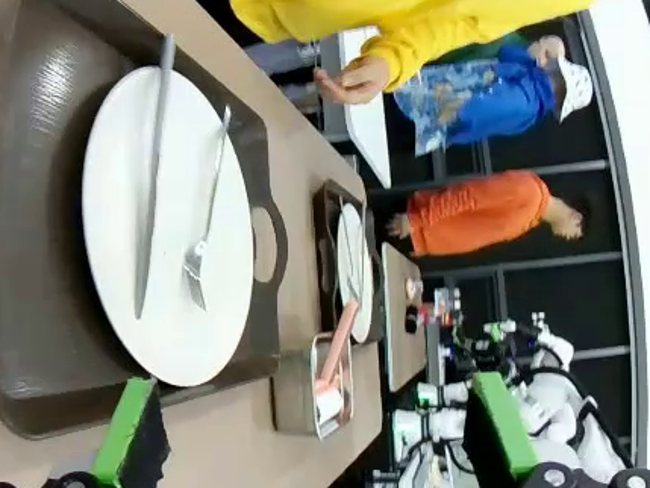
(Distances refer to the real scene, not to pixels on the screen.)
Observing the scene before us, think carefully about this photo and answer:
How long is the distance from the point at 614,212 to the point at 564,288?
0.831 meters

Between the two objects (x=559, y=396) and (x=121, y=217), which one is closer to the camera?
(x=121, y=217)

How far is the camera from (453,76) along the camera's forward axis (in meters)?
2.329

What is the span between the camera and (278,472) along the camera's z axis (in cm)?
61.4

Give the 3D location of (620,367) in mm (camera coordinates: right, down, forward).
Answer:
(2597, 1087, 4282)

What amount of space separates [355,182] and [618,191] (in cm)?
414.1

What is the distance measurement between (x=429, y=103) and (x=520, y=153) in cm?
291.5

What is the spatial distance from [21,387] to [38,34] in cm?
22.0

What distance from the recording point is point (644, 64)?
435.0 centimetres

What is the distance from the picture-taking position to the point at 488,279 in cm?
477.0

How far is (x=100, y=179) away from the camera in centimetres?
34.4

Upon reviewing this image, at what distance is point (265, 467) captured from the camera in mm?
580

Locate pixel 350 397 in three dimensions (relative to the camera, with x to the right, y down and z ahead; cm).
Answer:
(3.8, 22.0, 76.8)

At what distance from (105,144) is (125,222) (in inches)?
2.37

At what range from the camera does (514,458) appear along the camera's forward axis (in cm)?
10.8

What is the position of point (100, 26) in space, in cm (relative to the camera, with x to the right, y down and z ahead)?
(-16.3, -15.9, 35.9)

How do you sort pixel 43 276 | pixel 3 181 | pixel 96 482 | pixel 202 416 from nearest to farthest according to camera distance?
pixel 96 482, pixel 3 181, pixel 43 276, pixel 202 416

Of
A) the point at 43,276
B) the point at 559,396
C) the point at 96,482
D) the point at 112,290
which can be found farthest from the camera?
the point at 559,396

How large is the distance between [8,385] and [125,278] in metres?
0.131

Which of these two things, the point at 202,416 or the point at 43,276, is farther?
the point at 202,416

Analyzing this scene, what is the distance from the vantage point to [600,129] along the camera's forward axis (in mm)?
4625

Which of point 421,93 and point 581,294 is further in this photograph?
point 581,294

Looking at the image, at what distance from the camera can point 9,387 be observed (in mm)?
259
